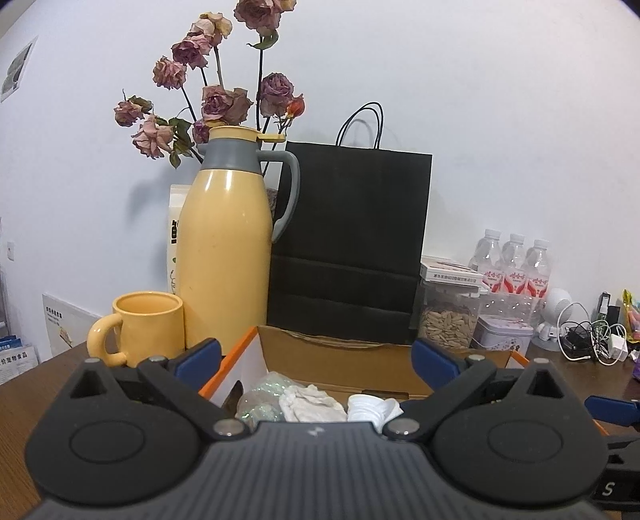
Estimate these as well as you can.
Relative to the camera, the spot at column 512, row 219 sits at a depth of 54.0 centimetres.
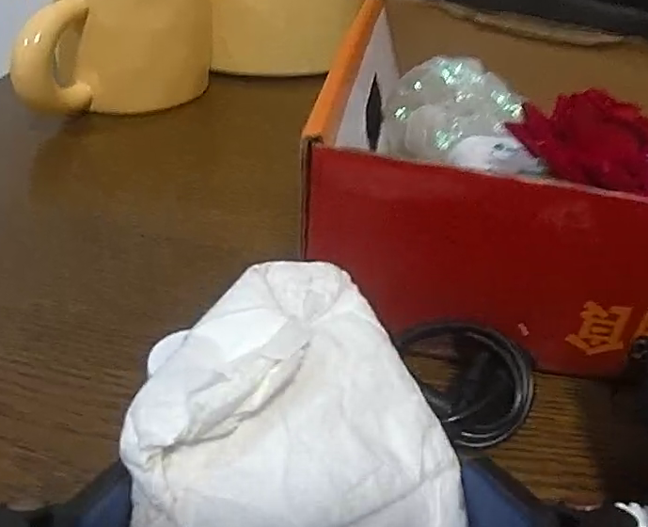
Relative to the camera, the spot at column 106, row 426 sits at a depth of 19.8 centimetres.
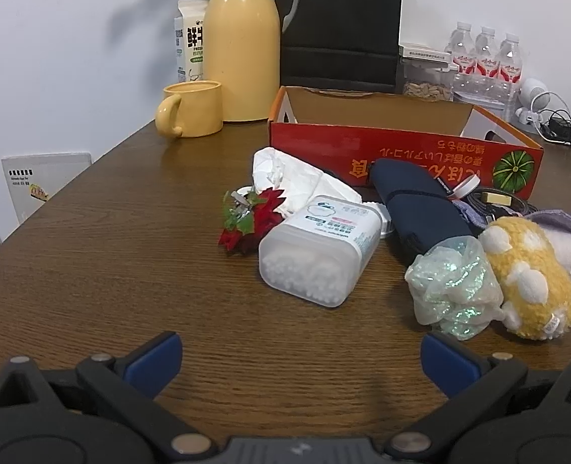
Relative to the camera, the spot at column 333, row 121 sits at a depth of 60.0 centimetres.
